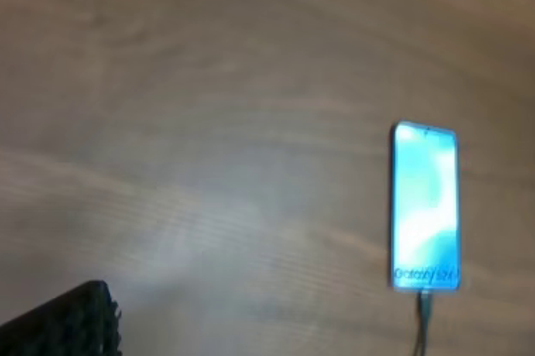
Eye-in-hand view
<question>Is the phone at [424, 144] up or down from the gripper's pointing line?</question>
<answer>Down</answer>
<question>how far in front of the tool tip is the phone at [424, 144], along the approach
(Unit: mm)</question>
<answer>~344mm</answer>
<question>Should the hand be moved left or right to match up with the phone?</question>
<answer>Right</answer>
